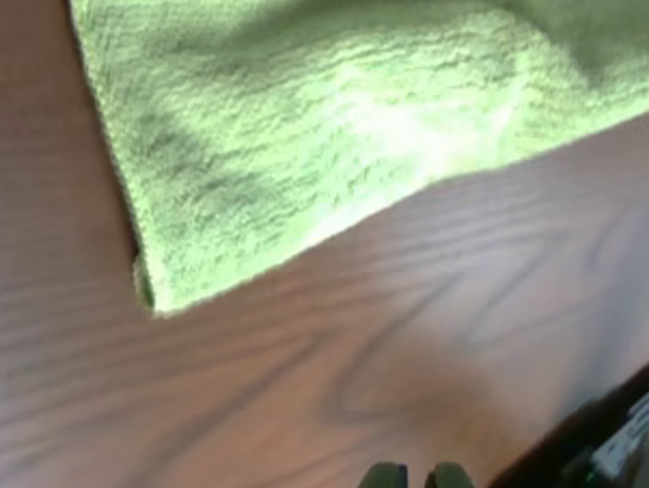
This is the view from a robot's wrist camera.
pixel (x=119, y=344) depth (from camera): 23 cm.
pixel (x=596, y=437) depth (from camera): 57 cm.
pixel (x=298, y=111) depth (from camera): 22 cm.
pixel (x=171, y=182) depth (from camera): 20 cm.
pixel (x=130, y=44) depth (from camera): 19 cm.
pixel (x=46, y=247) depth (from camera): 20 cm.
